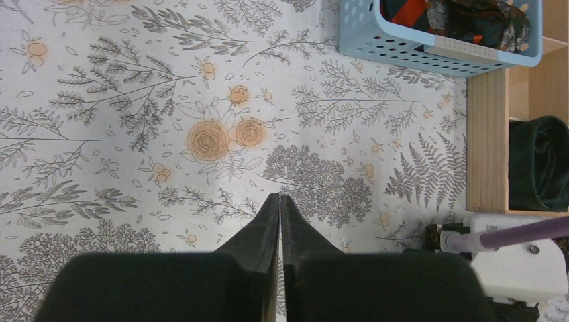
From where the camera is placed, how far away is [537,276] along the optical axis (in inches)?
8.32

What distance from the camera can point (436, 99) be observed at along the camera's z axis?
0.365 metres

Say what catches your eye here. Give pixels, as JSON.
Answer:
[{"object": "blue basket", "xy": [402, 47]}]

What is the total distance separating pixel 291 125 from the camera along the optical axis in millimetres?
303

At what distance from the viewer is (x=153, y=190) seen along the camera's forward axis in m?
0.261

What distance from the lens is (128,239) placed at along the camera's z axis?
0.253m

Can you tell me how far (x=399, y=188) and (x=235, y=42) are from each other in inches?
9.64

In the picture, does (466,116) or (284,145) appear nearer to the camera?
(284,145)

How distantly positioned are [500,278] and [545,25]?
15.30 inches

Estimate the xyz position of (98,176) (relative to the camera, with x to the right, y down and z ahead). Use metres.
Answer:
(-0.162, 0.010, 0.248)

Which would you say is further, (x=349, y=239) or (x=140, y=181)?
(x=349, y=239)

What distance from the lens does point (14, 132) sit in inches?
9.09

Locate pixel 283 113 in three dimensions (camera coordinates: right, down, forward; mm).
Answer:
(-3, -53, 301)

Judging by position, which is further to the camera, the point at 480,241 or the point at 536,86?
the point at 536,86

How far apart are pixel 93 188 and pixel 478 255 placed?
31.2 cm

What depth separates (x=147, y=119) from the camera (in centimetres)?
26.2

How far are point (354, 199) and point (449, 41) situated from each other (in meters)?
0.181

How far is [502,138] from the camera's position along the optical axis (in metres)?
0.333
